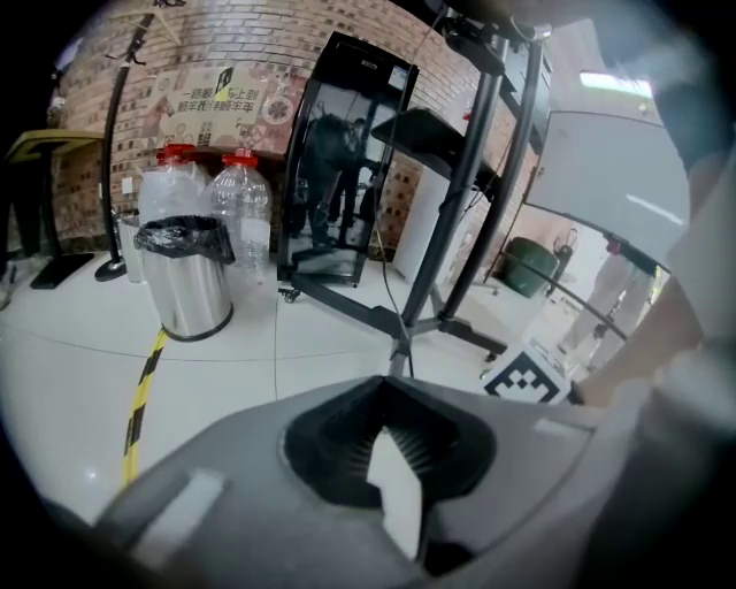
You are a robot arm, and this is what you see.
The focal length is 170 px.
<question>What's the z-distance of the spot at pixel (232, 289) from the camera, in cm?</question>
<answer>55.1 cm</answer>
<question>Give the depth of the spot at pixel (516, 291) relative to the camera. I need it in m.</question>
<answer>1.871 m</answer>
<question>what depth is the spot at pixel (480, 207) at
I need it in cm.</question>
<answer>137.0 cm</answer>
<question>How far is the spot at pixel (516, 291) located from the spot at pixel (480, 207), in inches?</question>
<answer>50.2 in</answer>
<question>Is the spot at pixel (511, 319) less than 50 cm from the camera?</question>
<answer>no</answer>
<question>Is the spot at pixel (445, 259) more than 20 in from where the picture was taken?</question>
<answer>yes</answer>
